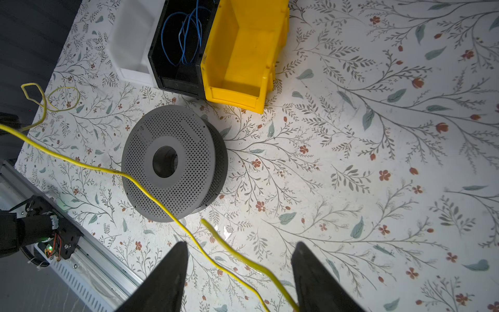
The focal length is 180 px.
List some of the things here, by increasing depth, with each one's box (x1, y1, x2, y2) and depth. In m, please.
- gray perforated spool: [122, 105, 228, 222], 0.312 m
- blue cable: [161, 0, 211, 67], 0.368 m
- yellow plastic bin: [201, 0, 289, 114], 0.370 m
- black plastic bin: [148, 0, 220, 99], 0.404 m
- white plastic bin: [107, 0, 165, 88], 0.412 m

